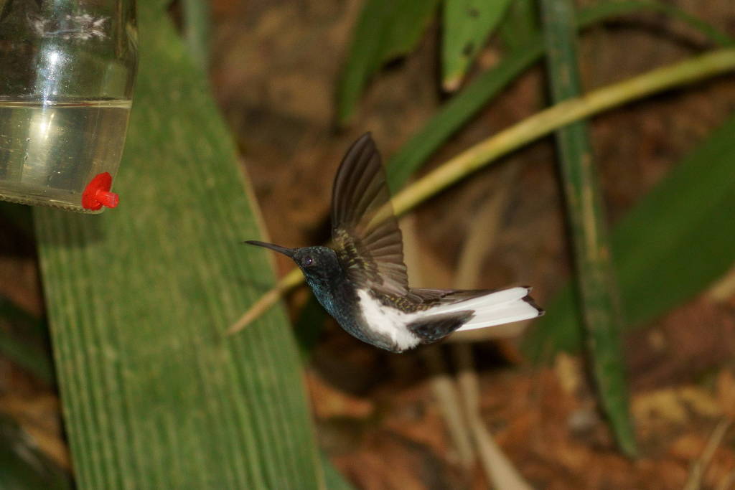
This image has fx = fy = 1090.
Q1. Estimate the distance between the camera and the hummingbird. I need it in centimetres. A rough figure will do. Just the number.
A1. 46

